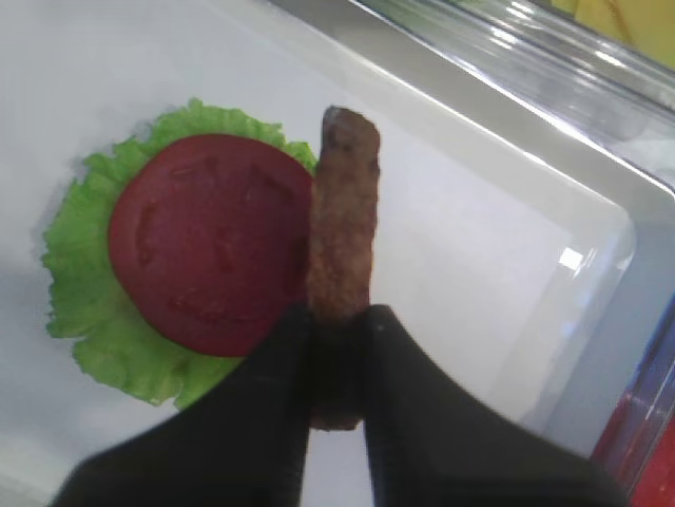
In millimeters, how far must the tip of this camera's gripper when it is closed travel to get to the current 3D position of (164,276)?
98

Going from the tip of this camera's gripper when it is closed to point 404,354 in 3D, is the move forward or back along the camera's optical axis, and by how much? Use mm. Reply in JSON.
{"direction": "back", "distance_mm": 31}

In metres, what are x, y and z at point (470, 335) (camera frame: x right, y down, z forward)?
(0.062, 0.046, 0.244)

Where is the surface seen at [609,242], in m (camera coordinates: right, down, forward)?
(0.131, 0.002, 0.252)

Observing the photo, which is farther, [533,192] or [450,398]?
[533,192]

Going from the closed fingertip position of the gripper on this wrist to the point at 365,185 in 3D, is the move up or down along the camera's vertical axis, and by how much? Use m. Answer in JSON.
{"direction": "up", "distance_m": 0.037}

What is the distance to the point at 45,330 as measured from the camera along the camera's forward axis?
215 millimetres

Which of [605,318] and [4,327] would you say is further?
[605,318]

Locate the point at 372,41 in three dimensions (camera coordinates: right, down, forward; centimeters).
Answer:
(1.4, -8.7, 23.0)

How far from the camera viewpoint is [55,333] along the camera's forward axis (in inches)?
7.80

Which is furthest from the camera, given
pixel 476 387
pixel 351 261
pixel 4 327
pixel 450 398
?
pixel 476 387

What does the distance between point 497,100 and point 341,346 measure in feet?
0.529

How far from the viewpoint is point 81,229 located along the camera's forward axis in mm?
197

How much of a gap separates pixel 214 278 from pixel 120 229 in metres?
0.038

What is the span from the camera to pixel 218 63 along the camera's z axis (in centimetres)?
22.2

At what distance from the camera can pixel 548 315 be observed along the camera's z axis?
249 millimetres

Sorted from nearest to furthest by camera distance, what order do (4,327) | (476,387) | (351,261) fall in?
1. (351,261)
2. (4,327)
3. (476,387)

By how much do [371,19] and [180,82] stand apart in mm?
87

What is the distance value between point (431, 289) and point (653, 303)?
10.2cm

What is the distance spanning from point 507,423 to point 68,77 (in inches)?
8.54

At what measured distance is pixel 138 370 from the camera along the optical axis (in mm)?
204

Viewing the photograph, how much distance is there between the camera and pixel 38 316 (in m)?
0.215

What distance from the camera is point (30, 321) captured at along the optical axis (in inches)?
8.44

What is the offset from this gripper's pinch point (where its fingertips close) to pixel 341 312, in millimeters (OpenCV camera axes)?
(1, -9, -9)

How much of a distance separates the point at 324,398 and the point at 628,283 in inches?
7.77

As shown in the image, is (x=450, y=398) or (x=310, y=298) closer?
(x=450, y=398)

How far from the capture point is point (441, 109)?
238mm
